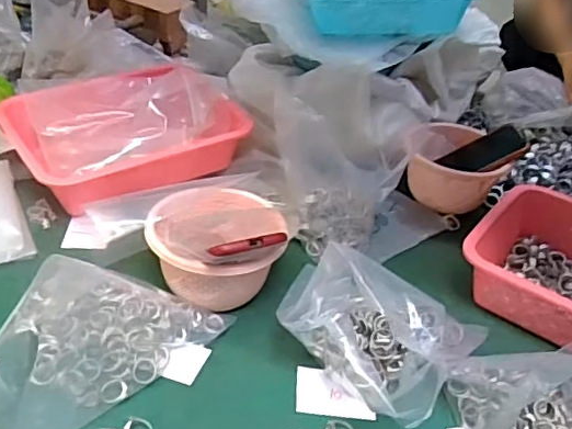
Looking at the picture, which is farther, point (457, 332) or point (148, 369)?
point (457, 332)

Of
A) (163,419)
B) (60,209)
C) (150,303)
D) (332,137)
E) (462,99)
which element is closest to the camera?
(163,419)

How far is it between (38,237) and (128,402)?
11.13 inches

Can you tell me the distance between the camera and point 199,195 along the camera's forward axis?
727mm

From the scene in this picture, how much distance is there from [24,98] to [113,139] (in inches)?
5.56

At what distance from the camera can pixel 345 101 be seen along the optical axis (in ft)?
2.91

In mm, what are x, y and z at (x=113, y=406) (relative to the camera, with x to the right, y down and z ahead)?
(-156, 174, 551)

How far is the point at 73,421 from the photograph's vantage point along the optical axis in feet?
1.74

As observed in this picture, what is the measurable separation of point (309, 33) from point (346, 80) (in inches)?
4.14

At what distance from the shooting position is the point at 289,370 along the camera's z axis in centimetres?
61.8

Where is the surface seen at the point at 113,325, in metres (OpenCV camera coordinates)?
(-0.174, 0.111, 0.614)

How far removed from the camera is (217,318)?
0.66 metres

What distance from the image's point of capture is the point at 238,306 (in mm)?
671

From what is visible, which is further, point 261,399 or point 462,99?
point 462,99

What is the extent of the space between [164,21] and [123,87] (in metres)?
0.40

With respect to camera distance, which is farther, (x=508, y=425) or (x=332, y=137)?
(x=332, y=137)

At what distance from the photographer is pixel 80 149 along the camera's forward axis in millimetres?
826

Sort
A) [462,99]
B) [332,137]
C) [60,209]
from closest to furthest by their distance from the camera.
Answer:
[60,209], [332,137], [462,99]

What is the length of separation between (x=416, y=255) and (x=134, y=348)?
38.3cm

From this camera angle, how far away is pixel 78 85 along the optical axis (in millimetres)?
887

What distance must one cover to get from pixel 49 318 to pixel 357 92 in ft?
1.68

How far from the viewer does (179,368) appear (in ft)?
1.96

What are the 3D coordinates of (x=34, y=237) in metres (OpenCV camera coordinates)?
(-0.302, 0.028, 0.734)
